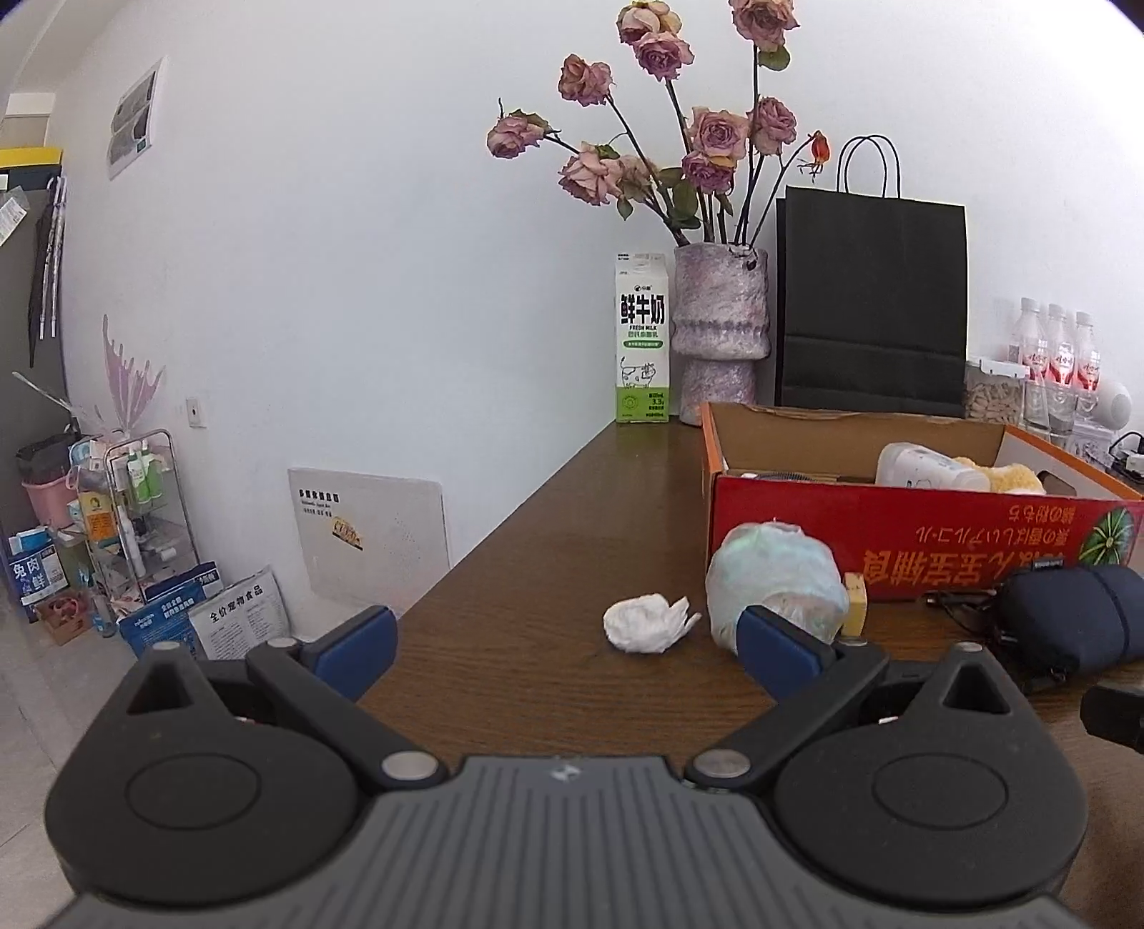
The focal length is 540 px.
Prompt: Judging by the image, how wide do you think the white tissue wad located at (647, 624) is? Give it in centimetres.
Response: 2.9

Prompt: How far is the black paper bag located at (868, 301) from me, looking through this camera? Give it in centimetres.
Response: 56.9

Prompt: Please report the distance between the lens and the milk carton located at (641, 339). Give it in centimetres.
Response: 69.1

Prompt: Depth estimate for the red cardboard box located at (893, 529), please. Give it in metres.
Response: 0.246

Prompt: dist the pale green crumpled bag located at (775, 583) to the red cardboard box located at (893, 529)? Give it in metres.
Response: 0.094

